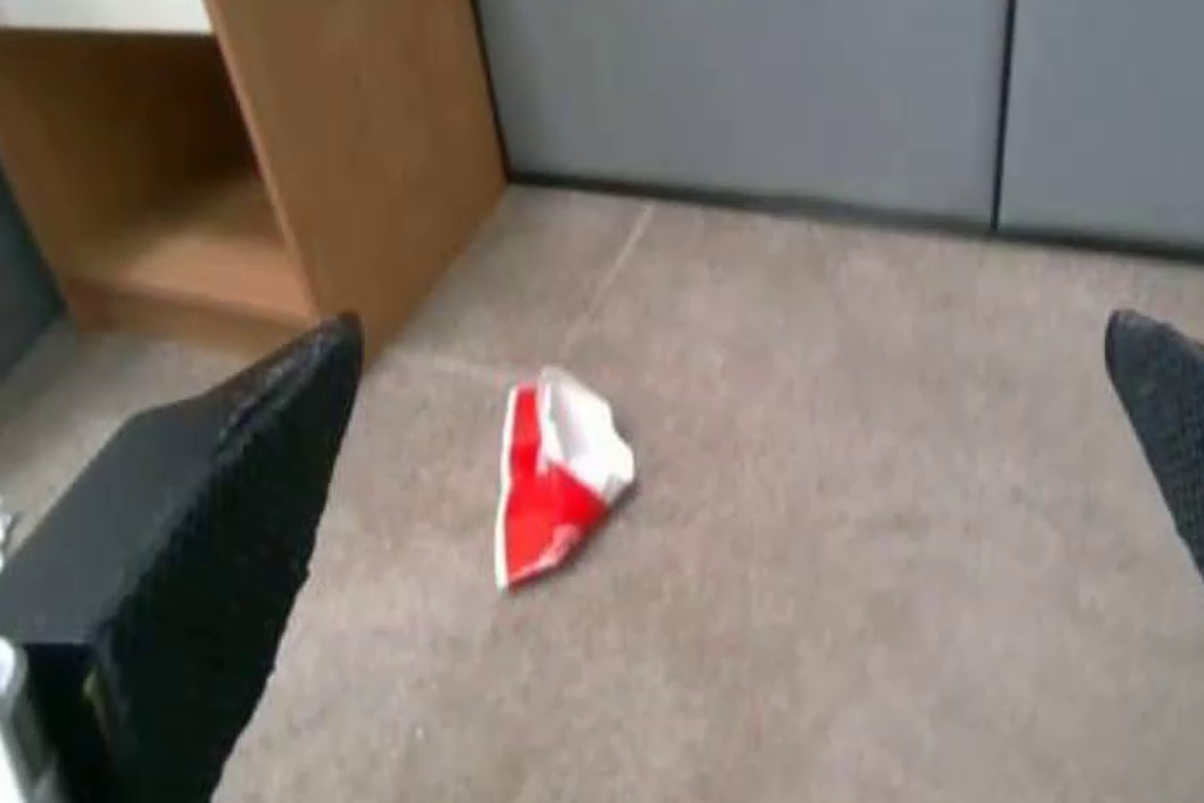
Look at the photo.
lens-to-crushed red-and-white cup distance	671 mm.
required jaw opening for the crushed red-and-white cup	106 mm.
